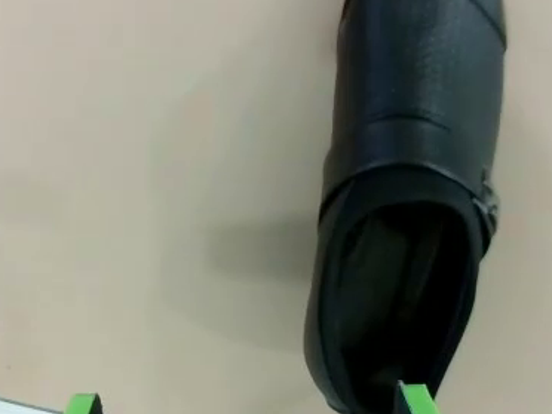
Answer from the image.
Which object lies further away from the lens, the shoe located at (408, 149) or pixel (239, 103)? pixel (239, 103)
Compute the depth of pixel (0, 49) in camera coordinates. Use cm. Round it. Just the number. 28
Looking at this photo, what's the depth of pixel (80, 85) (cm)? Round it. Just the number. 28
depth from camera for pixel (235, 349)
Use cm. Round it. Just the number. 32
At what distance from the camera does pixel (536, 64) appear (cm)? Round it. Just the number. 27
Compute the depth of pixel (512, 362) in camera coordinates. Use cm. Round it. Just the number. 31
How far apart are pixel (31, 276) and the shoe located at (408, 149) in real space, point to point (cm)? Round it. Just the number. 24
